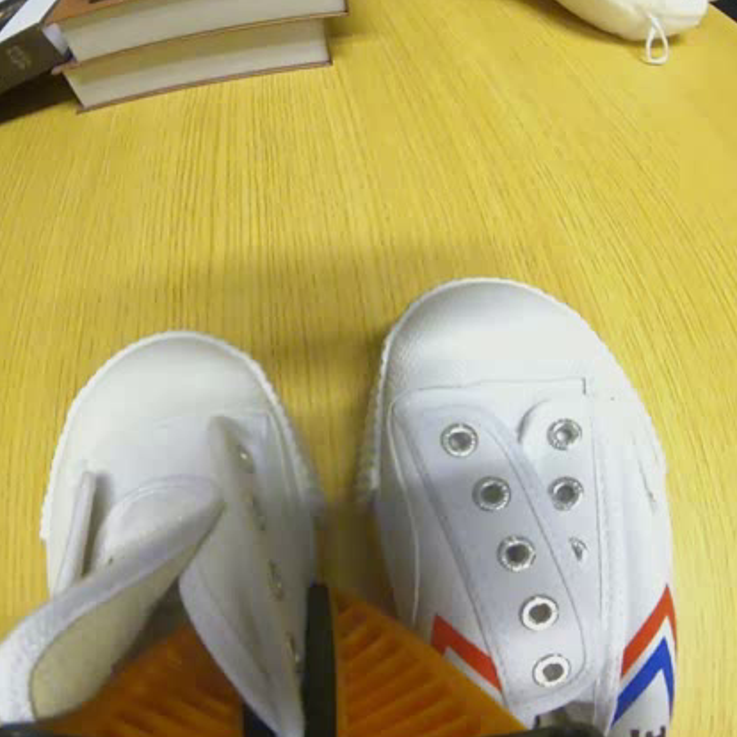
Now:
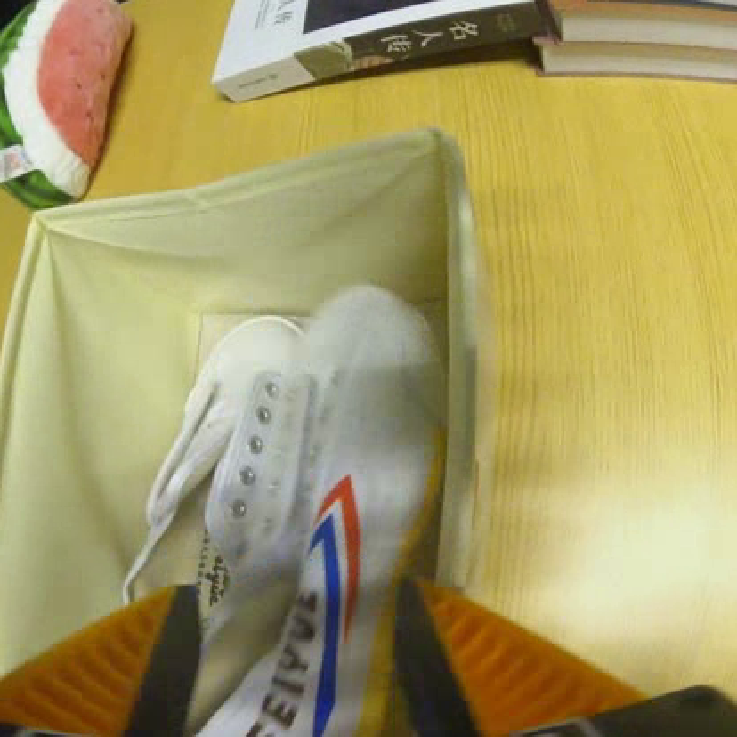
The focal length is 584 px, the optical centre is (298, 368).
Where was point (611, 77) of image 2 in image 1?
[158, 95]
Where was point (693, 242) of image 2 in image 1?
[179, 270]
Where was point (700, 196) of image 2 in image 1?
[209, 209]
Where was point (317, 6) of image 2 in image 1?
out of view
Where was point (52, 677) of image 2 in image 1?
on the gripper
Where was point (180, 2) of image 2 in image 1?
out of view
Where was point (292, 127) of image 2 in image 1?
out of view
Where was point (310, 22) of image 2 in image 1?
out of view
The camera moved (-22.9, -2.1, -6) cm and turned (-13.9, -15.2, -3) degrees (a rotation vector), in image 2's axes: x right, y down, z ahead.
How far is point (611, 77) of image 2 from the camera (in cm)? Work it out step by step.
In image 1: (158, 95)
Lens distortion: too large to triangulate
Estimated depth ≈ 33.7 cm
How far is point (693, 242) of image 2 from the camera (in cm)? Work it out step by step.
In image 1: (179, 270)
Lens distortion: too large to triangulate
Estimated depth ≈ 29.7 cm
